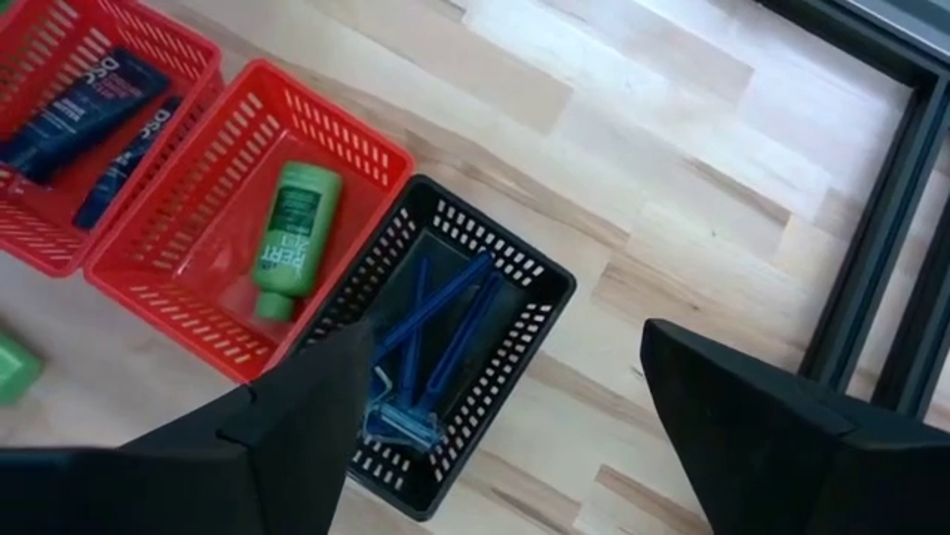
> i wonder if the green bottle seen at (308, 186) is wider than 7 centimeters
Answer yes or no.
No
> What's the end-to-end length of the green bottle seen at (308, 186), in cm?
9.5 centimeters
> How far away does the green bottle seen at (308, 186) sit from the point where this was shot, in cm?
29.5 centimeters
